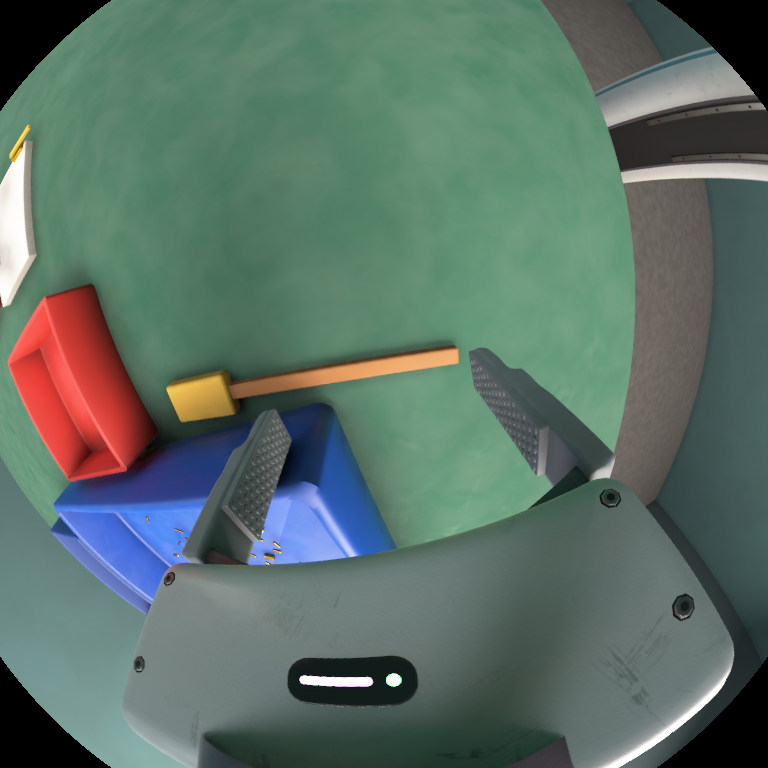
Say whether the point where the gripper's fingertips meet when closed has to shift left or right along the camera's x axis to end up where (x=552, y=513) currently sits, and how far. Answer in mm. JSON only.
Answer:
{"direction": "right", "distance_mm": 34}

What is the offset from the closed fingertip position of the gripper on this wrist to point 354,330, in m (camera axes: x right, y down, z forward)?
(-0.015, -0.044, 0.042)

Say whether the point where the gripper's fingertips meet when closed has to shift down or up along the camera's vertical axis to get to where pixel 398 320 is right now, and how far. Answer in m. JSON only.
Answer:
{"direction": "up", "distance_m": 0.050}

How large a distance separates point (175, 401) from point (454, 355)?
8.59 inches

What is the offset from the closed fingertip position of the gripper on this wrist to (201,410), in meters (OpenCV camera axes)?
(-0.137, 0.013, 0.044)

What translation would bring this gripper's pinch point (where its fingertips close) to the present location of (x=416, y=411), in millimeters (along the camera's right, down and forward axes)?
(30, 13, 71)

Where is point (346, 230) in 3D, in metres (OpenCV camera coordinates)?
(-0.023, -0.096, 0.159)

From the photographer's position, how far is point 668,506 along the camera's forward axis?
152.4 cm

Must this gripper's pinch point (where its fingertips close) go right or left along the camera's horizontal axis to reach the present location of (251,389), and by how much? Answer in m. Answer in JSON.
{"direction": "left", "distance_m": 0.091}

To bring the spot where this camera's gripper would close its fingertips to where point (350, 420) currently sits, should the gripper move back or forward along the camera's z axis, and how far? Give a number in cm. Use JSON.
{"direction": "forward", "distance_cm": 7.1}

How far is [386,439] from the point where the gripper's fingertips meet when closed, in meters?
0.089

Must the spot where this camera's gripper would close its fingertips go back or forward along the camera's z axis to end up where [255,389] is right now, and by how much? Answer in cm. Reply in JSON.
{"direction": "forward", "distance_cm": 4.5}

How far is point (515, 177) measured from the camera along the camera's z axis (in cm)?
14.5

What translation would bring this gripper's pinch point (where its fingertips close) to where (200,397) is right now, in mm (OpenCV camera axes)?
(-135, 3, 39)

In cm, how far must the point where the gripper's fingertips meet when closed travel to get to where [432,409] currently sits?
8.4

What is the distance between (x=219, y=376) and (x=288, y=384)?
0.053 meters

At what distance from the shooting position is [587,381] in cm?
21.8

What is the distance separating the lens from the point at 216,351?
0.609 ft

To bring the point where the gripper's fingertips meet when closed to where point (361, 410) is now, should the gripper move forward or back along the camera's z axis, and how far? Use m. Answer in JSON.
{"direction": "forward", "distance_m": 0.068}
